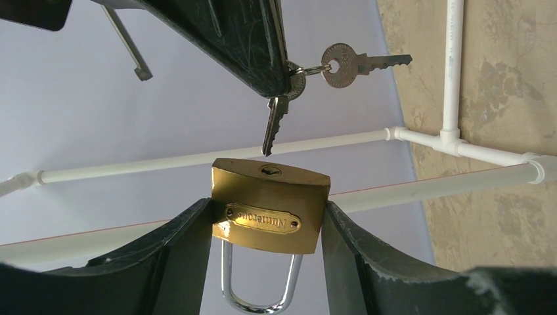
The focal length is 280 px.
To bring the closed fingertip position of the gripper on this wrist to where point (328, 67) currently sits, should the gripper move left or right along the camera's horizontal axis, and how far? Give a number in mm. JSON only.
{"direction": "right", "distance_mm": 28}

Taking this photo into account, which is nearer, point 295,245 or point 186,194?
point 295,245

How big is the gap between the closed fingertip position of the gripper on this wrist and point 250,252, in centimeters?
58.7

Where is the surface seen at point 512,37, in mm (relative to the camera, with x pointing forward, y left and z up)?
(420, -346, 184)

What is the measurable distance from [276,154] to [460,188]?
1.408 feet

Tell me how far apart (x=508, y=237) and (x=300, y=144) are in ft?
1.452

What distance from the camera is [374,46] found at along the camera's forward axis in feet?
2.570

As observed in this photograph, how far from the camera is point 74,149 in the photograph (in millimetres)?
639

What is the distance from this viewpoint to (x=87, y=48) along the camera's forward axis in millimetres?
663

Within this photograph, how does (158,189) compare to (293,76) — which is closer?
(293,76)

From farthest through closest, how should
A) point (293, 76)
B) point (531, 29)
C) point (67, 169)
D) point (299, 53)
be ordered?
point (299, 53), point (67, 169), point (531, 29), point (293, 76)

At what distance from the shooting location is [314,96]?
2.430 ft

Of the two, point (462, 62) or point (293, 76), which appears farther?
point (462, 62)

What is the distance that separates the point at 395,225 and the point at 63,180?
80.2 cm

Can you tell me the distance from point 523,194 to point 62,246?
0.611m

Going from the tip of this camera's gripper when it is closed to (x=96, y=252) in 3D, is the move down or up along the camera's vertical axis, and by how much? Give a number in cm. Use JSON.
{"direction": "down", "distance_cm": 6.5}

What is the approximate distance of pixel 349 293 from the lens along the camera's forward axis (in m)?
0.083

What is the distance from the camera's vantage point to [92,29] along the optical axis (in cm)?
66.9

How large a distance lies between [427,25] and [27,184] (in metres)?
0.917

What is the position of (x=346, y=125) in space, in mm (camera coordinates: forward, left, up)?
(743, -167, 90)

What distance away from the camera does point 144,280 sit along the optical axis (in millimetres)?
67

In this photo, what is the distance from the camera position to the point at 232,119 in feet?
2.298

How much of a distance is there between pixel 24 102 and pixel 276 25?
2.570ft

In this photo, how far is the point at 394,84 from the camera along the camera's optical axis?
0.773 m

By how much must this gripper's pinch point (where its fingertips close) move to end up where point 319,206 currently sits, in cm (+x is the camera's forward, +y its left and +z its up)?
(-1.8, -2.5, 0.3)

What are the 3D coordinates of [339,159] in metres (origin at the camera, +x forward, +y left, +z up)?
(0.728, -0.147, 0.000)

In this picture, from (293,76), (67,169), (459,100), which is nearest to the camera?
(293,76)
